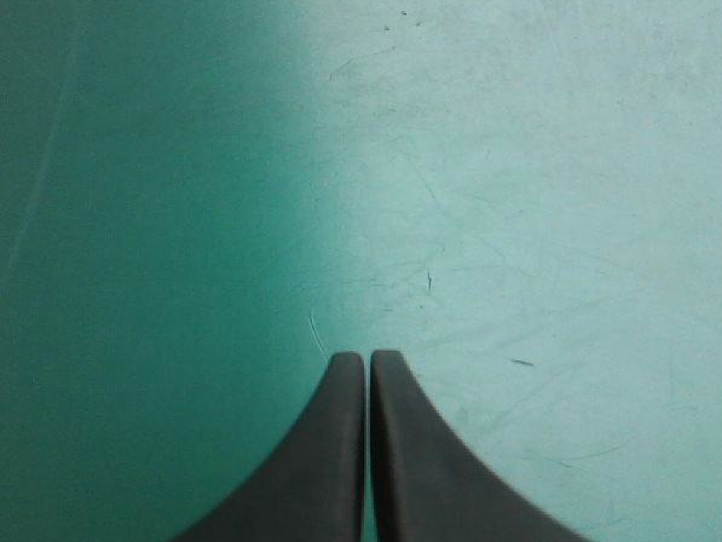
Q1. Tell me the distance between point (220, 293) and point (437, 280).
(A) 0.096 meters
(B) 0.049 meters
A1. (A) 0.096 meters

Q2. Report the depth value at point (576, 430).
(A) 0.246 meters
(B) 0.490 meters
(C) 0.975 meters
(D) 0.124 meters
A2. (A) 0.246 meters

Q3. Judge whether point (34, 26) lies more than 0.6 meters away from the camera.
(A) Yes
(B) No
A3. (B) No

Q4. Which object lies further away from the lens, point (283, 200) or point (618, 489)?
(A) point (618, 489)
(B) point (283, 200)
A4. (B) point (283, 200)

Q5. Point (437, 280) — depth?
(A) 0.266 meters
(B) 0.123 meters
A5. (A) 0.266 meters

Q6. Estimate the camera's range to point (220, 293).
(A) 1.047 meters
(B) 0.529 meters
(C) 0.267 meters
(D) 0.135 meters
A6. (C) 0.267 meters

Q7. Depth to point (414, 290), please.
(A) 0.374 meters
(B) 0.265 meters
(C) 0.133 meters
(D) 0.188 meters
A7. (B) 0.265 meters

